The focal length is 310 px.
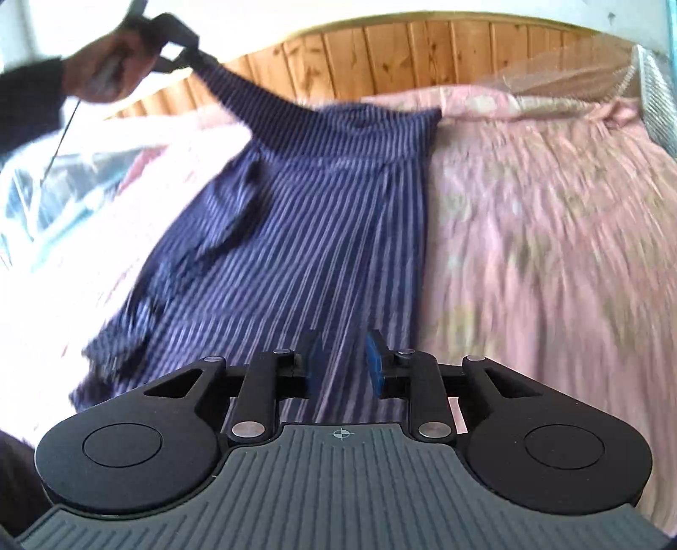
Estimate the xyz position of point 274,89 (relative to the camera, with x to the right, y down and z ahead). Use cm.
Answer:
(-17.4, -45.9, 67.9)

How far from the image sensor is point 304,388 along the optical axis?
0.086 meters

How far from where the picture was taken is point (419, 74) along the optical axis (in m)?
0.617

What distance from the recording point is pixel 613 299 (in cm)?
21.9

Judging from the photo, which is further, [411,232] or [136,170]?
[136,170]

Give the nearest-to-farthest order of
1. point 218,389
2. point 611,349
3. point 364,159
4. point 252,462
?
point 252,462
point 218,389
point 611,349
point 364,159

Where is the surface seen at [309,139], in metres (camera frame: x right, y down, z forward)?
(-0.058, -0.226, 0.500)

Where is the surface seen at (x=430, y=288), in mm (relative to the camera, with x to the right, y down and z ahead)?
(80, 14, 288)

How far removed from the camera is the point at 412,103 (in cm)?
61.2

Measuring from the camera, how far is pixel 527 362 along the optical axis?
0.688ft

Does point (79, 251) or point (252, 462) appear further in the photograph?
point (79, 251)

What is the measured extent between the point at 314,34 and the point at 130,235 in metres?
0.582

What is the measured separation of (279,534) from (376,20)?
79.3cm

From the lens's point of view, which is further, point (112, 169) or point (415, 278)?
point (112, 169)

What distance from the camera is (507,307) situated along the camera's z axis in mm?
249

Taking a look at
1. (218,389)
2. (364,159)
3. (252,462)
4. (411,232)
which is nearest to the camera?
(252,462)

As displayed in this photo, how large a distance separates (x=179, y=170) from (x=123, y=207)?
0.502 ft

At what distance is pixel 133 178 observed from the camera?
737mm

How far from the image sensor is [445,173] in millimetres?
440

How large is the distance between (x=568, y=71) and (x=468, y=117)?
0.314 m

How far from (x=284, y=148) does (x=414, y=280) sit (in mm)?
345

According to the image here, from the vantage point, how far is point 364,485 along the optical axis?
0.148 feet

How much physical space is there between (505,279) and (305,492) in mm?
280
